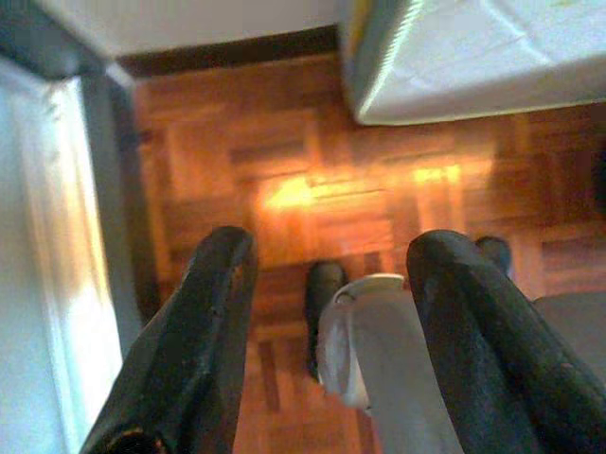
the mattress at (454, 57) ↔ point (45, 387) distance = 63.4 centimetres
point (540, 179) ↔ point (161, 193) distance = 64.9 centimetres
point (378, 233) ↔ point (259, 421) distance = 38.6 centimetres
